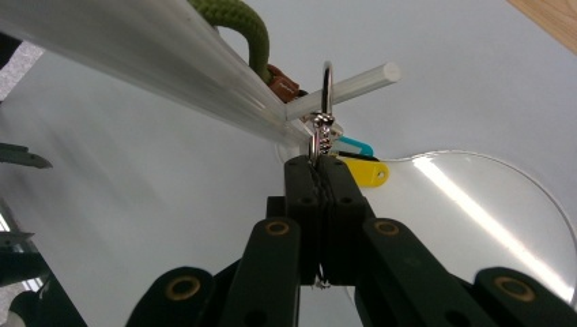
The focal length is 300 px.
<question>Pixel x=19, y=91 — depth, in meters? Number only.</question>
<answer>0.347</answer>
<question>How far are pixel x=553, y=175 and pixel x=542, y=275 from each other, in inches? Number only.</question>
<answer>3.0</answer>
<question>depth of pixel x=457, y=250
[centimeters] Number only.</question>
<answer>22.9</answer>
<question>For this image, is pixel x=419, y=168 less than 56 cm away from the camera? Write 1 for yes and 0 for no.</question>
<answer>1</answer>
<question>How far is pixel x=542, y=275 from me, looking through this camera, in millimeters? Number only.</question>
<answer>218</answer>
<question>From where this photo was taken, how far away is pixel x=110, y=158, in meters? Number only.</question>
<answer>0.317</answer>
